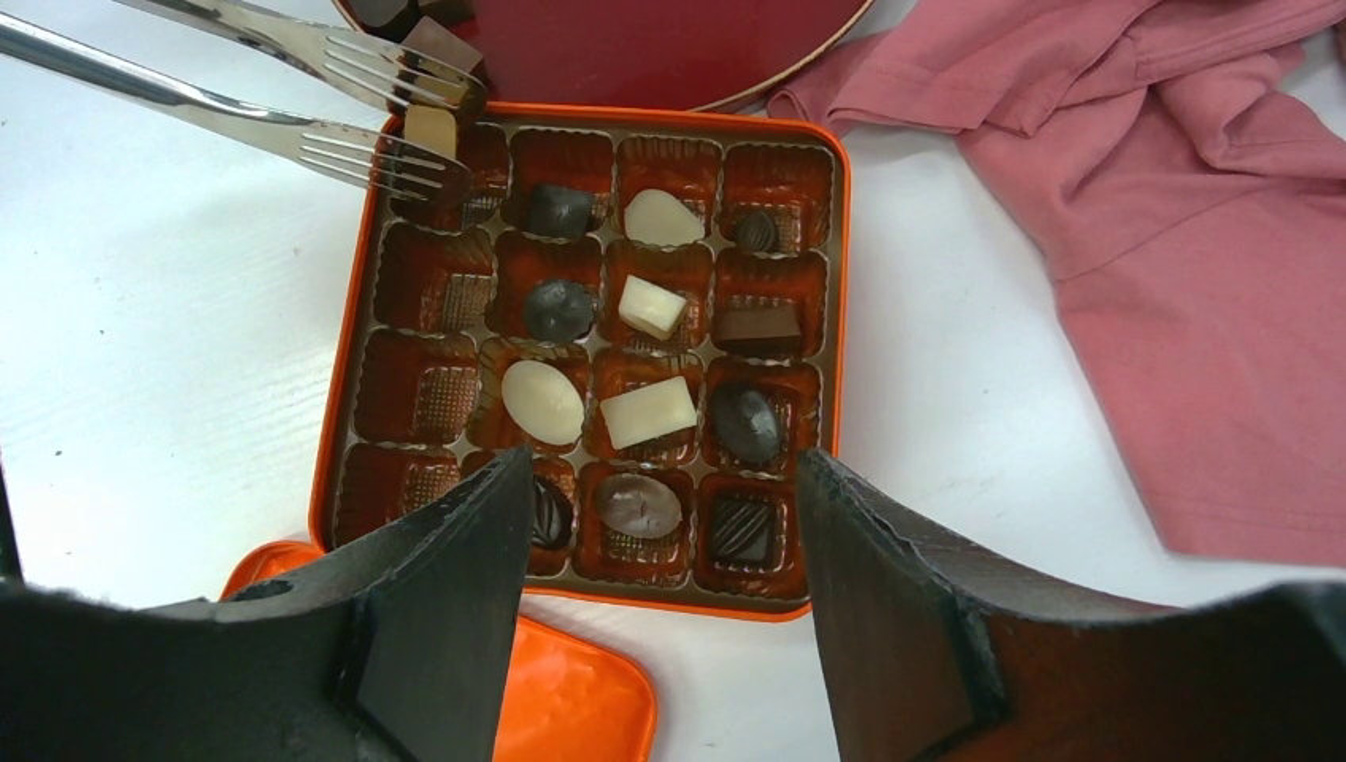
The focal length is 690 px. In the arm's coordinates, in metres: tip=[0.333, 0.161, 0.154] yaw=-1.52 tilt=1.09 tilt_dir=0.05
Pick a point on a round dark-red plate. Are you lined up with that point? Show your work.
Round dark-red plate: at (675, 54)
Going straight down, the gripper lands at: (666, 488)
Gap right in the image: about 0.004 m
Gap up in the image: about 0.204 m
Image right, in the arm's axes = (cos(yaw), sin(yaw)) = (cos(-1.52), sin(-1.52)) = (0.051, -0.999)
Image up, in the arm's axes = (-sin(yaw), cos(yaw)) = (0.999, 0.051)
Move = gap right * image right + gap up * image up = 0.004 * (0.051, -0.999) + 0.204 * (0.999, 0.051) = (0.204, 0.006) m
New position = tip + move = (0.333, 0.161) + (0.204, 0.006) = (0.537, 0.167) m
Distance to move = sqrt(0.204^2 + 0.006^2) = 0.204 m
Lined up (within 0.02 m)? 0.204 >= 0.02, so no
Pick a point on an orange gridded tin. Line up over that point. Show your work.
Orange gridded tin: at (451, 265)
Going straight down, the gripper lands at: (666, 488)
Gap right in the image: about -0.093 m
Gap up in the image: about 0.096 m
Image right, in the arm's axes = (cos(yaw), sin(yaw)) = (cos(-1.52), sin(-1.52)) = (0.051, -0.999)
Image up, in the arm's axes = (-sin(yaw), cos(yaw)) = (0.999, 0.051)
Move = gap right * image right + gap up * image up = -0.093 * (0.051, -0.999) + 0.096 * (0.999, 0.051) = (0.091, 0.098) m
New position = tip + move = (0.333, 0.161) + (0.091, 0.098) = (0.424, 0.259) m
Distance to move = sqrt(0.091^2 + 0.098^2) = 0.134 m
Lined up before moving (within 0.02 m)? 0.134 >= 0.02, so no
